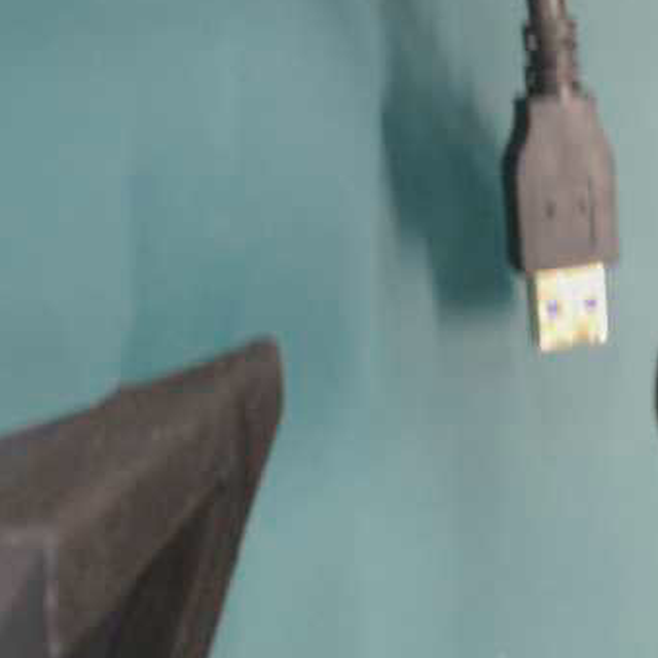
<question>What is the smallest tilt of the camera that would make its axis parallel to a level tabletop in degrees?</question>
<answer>Approximately 82°</answer>
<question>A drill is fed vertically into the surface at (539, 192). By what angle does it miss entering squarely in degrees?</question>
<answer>Approximately 2°</answer>
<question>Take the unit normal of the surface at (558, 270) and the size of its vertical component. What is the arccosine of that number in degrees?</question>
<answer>Approximately 22°</answer>
